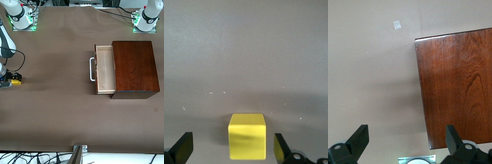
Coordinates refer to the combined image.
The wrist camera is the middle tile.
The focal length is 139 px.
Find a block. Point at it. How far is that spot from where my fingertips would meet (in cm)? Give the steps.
Where the fingertips would meet: pixel (234, 136), depth ≈ 16.4 cm
Block: pixel (247, 141), depth ≈ 18.4 cm
Forward = object depth − fingertip depth = 18.4 − 16.4 = 2.0 cm
Right of the fingertips ≈ 1.6 cm
Down from the fingertips ≈ 1.4 cm
Straight-line distance = √(forward² + right² + down²) = √(2.0² + 1.6² + 1.4²) = 2.9 cm
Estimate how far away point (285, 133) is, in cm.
23.0
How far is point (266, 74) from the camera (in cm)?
21.6
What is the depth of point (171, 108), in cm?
23.0
